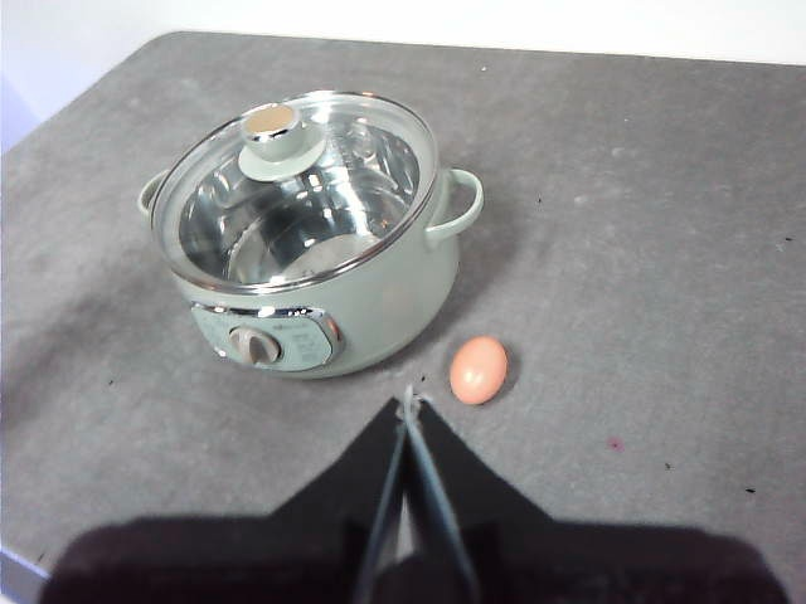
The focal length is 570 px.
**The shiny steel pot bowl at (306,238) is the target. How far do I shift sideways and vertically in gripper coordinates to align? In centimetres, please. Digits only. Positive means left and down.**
10.4, 7.3

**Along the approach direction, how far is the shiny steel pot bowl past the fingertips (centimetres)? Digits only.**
42.9

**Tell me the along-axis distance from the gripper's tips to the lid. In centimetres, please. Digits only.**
42.4

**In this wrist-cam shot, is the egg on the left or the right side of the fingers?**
right

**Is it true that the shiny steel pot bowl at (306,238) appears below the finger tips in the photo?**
No

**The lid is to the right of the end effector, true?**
No

